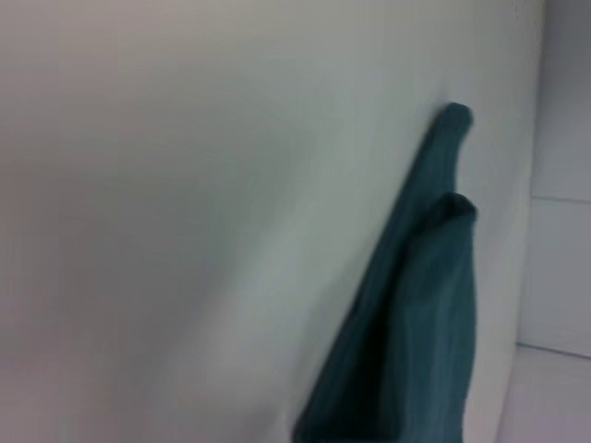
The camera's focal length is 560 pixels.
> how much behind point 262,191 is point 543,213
862mm
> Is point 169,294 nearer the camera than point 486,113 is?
Yes
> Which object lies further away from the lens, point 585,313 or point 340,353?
Point 585,313
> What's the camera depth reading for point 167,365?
135mm
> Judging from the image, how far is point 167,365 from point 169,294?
18mm
